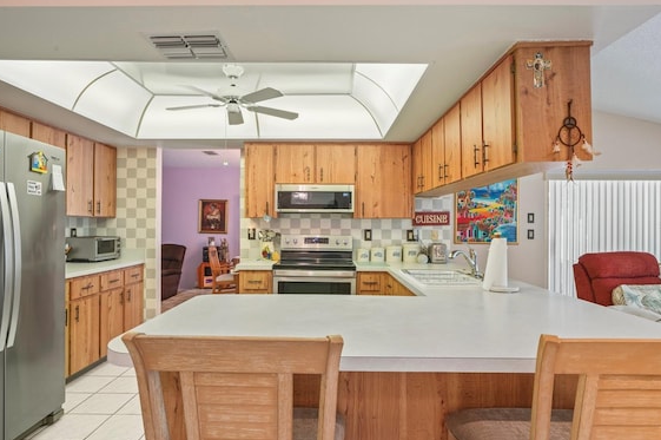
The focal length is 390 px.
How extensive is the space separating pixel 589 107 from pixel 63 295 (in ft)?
11.0

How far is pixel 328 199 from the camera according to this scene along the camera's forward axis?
4.09 m

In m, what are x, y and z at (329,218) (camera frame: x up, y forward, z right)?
(0.01, 4.40, -0.02)

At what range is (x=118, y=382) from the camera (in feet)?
10.3

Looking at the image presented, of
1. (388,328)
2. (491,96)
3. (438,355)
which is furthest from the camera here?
(491,96)

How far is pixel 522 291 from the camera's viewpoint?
2245mm

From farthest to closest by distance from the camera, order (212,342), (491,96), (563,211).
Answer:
(563,211), (491,96), (212,342)

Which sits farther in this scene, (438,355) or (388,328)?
(388,328)

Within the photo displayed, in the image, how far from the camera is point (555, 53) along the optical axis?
1.91 m

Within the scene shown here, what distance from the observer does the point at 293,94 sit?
13.1ft

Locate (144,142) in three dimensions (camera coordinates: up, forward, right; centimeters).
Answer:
(84, 421, -202)

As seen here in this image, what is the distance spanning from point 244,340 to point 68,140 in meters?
3.91

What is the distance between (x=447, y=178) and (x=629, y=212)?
380cm

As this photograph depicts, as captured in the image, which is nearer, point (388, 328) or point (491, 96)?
point (388, 328)

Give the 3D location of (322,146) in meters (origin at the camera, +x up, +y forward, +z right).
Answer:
(0.78, 4.21, -0.09)

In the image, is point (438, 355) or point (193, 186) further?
point (193, 186)

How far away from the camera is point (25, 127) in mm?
3229

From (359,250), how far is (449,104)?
200cm

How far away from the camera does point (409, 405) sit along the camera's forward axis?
1383 millimetres

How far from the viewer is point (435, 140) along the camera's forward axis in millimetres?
3342

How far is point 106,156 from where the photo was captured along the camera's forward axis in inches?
171

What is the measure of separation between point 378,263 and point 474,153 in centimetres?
196

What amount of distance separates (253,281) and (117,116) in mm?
2083
